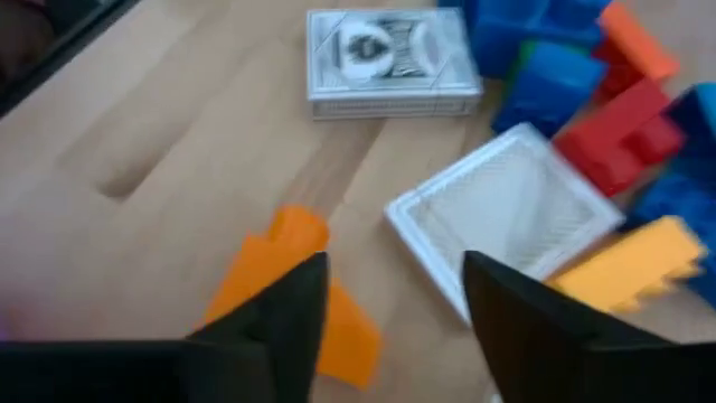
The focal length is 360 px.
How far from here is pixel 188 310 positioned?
16.5 cm

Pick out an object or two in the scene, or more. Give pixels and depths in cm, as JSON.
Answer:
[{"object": "orange brick", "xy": [260, 269], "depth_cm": 14.1}]

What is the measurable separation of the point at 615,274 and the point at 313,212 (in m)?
0.137

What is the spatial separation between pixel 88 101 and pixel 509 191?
0.241 m

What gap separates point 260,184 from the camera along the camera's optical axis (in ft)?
0.635

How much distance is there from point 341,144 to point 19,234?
0.166 metres

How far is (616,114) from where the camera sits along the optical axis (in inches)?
7.28

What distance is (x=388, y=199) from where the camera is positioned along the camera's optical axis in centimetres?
19.3

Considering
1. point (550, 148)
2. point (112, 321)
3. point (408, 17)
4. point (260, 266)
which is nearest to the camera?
point (260, 266)

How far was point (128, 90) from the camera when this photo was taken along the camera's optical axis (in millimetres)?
216

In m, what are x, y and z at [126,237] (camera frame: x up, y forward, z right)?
(-0.016, 0.178, -0.115)

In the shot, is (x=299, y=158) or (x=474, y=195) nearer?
(x=474, y=195)

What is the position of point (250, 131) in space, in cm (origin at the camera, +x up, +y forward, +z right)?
(4.2, 20.7, -6.3)

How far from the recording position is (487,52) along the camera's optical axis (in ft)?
0.692

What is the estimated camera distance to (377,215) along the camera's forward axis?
7.43 inches

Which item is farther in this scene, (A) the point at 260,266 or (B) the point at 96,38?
(B) the point at 96,38

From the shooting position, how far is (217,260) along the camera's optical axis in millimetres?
175

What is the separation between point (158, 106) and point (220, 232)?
0.301 feet
